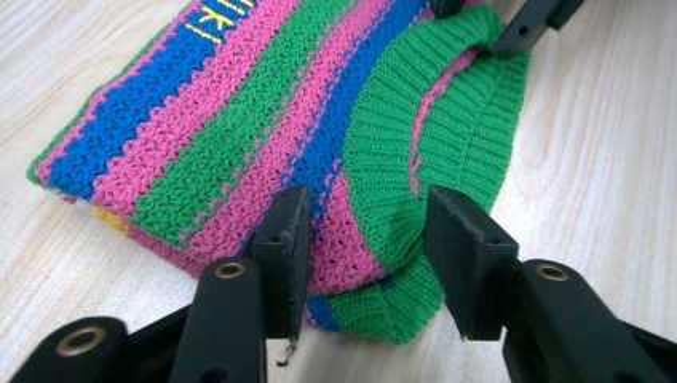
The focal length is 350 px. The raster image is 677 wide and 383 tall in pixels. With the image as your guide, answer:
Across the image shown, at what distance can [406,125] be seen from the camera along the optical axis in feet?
0.369

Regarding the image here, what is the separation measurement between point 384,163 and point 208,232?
0.053 metres

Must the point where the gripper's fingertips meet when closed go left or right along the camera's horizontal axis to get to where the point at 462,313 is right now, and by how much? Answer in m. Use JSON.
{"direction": "right", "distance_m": 0.017}

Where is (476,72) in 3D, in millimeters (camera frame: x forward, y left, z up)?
(134, -54, 46)

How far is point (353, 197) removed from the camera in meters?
0.098

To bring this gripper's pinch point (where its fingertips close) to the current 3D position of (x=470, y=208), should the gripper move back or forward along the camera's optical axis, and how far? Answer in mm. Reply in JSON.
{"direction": "back", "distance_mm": 32}

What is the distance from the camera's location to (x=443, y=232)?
3.37 inches

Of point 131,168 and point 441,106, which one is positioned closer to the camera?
point 131,168

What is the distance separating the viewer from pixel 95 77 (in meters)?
0.146

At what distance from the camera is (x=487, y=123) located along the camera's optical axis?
0.126m

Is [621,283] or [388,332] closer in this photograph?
[388,332]

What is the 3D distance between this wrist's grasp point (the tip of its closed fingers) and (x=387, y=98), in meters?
0.039

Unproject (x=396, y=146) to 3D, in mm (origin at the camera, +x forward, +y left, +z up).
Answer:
(108, -18, 14)

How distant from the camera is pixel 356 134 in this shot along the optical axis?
10.5cm

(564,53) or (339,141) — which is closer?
(339,141)

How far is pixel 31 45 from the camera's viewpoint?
0.151 metres

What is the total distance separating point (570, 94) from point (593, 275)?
78 mm

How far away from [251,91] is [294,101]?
0.013m

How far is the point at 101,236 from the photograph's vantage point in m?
0.119

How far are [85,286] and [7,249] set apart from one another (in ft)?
0.103

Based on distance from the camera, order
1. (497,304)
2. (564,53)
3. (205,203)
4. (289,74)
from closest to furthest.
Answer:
(497,304) → (205,203) → (289,74) → (564,53)

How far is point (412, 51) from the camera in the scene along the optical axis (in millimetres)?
125

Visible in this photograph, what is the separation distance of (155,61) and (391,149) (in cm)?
7.5

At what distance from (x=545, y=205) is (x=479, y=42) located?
6.7 cm

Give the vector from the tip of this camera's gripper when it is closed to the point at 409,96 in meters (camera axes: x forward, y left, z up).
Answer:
(0.004, -0.015, 0.040)

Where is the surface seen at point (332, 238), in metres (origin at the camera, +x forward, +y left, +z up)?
(0.094, 0.002, -0.013)

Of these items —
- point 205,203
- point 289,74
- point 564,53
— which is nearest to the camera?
point 205,203
